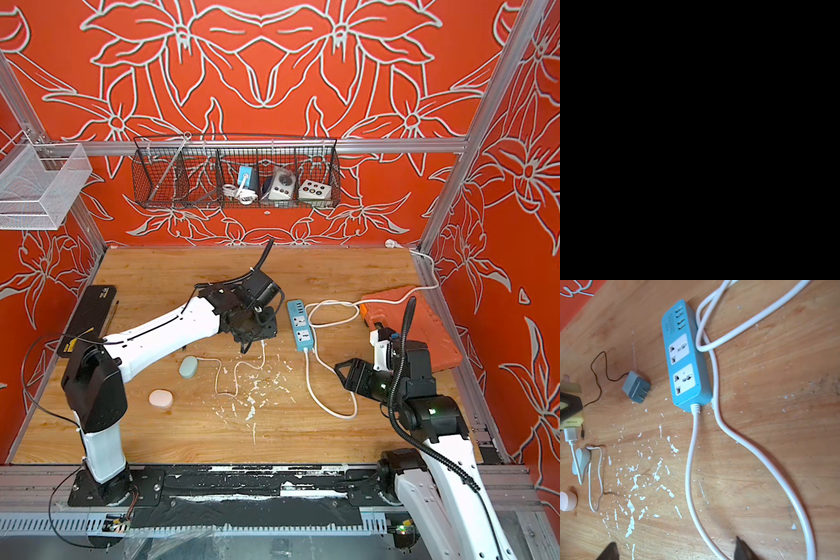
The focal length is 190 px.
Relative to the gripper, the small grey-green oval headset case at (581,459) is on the left.
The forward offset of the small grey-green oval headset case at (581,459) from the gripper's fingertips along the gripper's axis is 31.3 cm.
